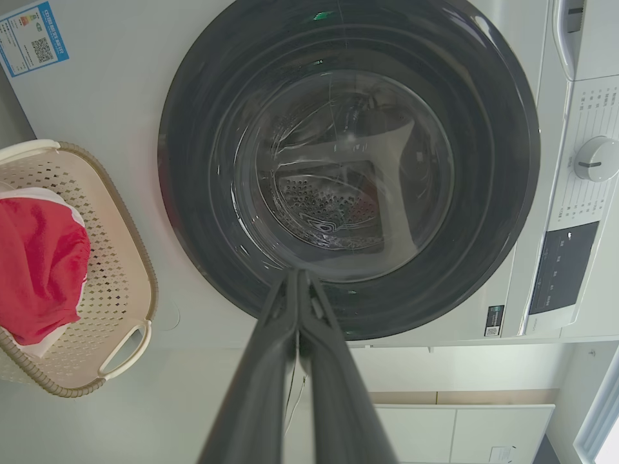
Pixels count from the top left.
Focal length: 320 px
Q1. What is the depth value of point x=142, y=128, in mm? No need to be exact.
A1. 412 mm.

Q2. Which sits in front relative to the camera, point x=347, y=267 or point x=2, y=321?
A2. Point x=2, y=321.

Q3. Depth reading at point x=275, y=249, in mm? No need to be exact.
A3. 503 mm.

Q4. Estimate the distance from the camera to point x=313, y=195. (in mm) No need to be exact.
A4. 488 mm.

